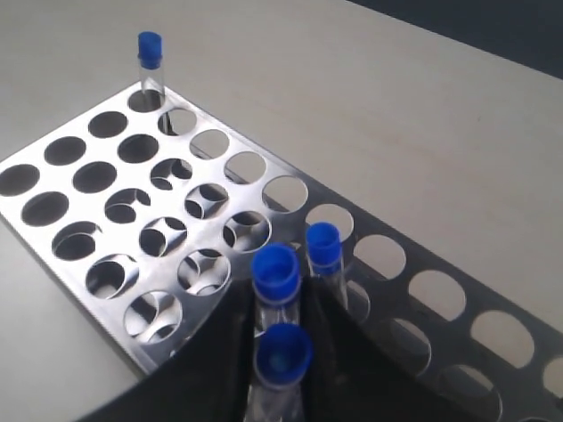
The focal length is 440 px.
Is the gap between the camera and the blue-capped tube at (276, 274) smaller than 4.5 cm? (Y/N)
N.
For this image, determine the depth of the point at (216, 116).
Approx. 37 cm.
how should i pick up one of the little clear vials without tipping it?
grip it gently and lift straight up
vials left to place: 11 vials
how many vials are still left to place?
11 vials
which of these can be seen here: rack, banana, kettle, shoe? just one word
rack
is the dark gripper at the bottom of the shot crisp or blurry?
pretty blurry
